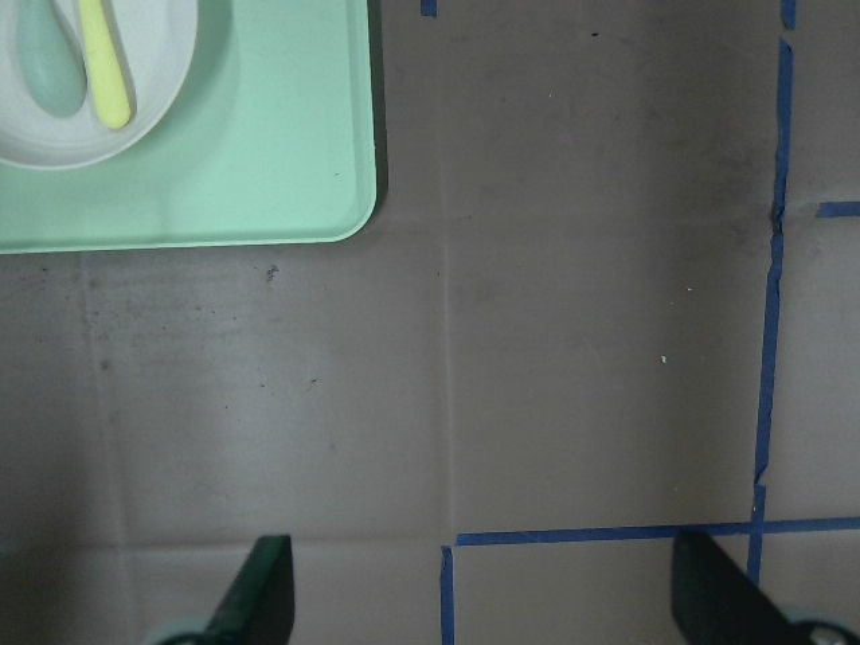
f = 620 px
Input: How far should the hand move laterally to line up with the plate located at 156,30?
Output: left 7.6 inches
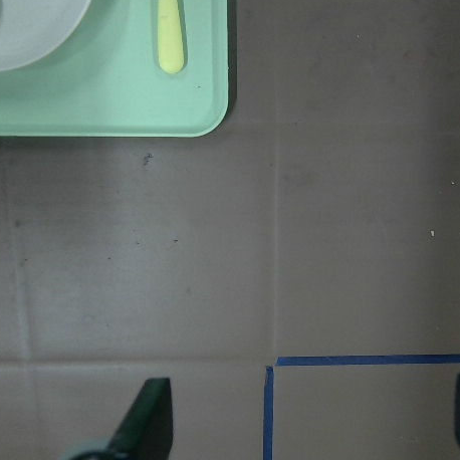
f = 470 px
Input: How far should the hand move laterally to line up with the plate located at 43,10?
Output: left 8.6 inches
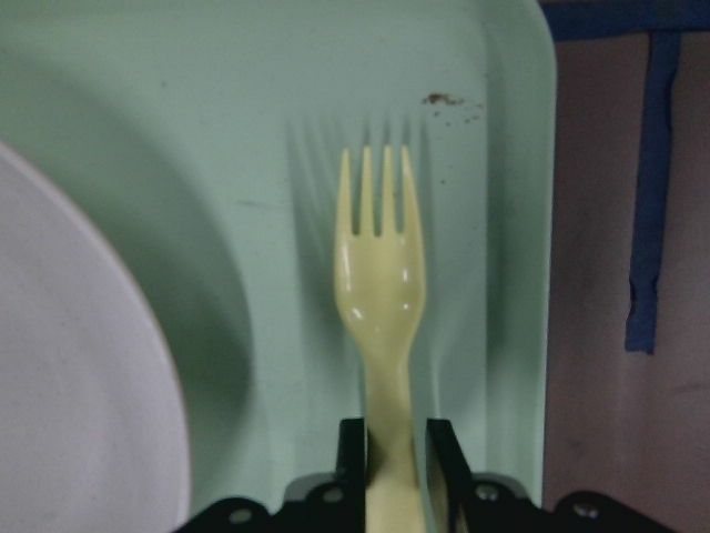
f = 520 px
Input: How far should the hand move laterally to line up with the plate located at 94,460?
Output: left 3.7 inches
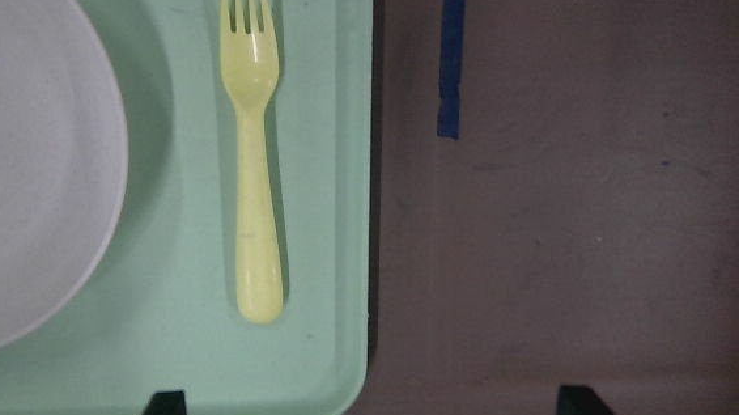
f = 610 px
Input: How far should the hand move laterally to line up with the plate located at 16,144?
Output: left 5.9 inches
